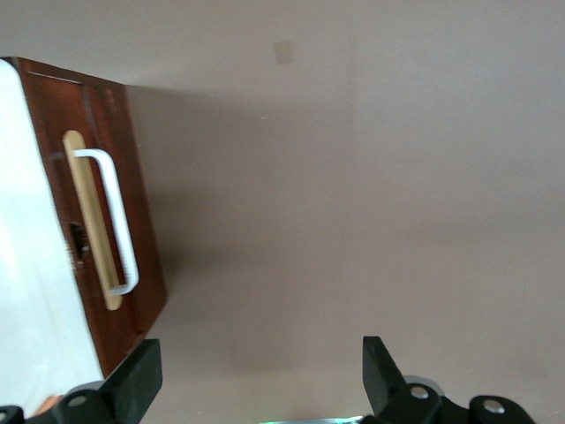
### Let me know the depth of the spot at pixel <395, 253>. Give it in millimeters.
569 mm

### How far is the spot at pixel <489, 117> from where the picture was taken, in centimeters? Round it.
51 cm

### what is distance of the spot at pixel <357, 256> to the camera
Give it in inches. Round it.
22 in

